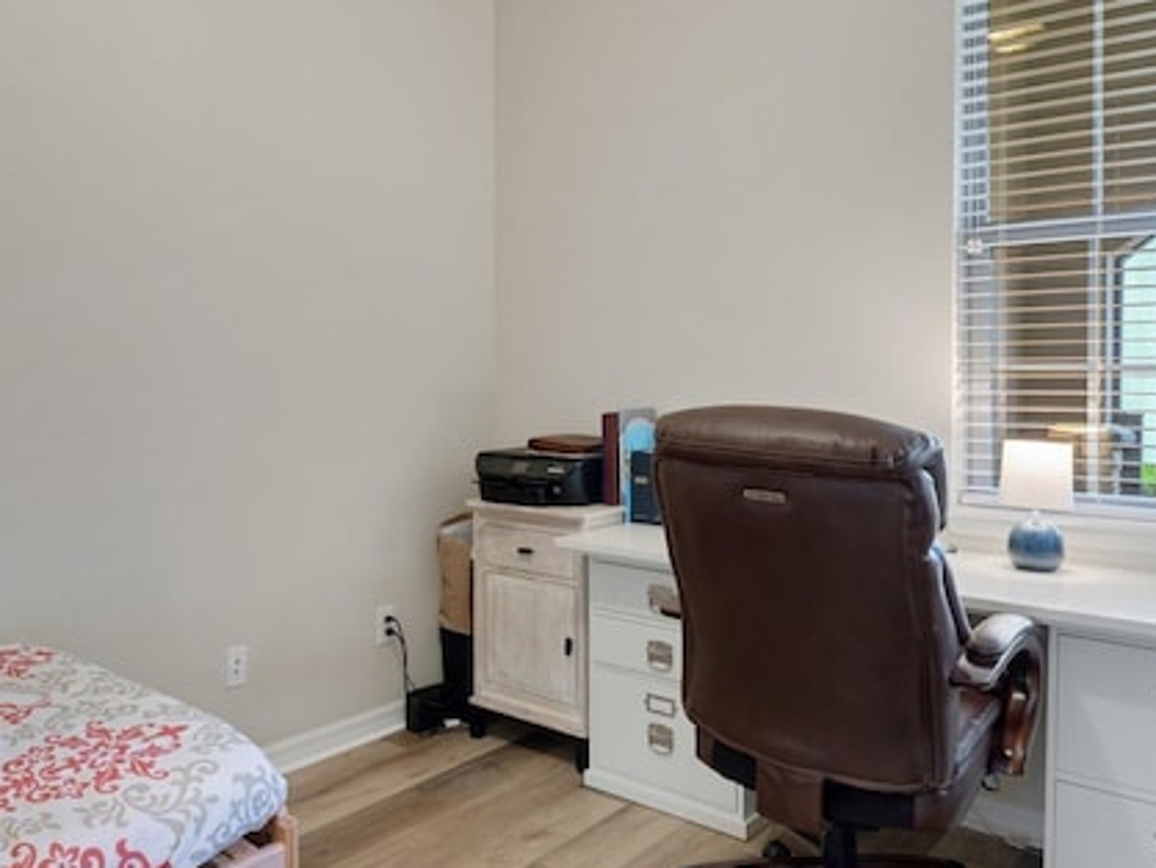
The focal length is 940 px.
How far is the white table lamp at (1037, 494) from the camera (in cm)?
227.3
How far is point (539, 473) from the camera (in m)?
2.982
